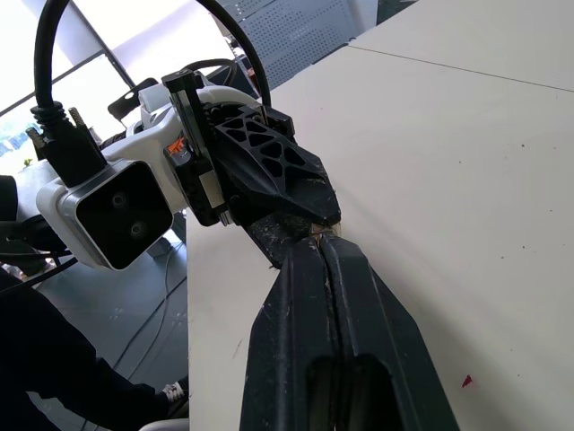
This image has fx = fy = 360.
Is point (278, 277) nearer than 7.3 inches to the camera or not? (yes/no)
yes
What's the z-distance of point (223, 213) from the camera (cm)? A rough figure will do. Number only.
18
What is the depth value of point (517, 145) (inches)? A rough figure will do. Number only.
11
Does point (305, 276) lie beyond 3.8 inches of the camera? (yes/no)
no
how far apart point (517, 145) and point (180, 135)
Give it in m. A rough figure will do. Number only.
0.25
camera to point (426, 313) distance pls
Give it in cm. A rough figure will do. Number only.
20
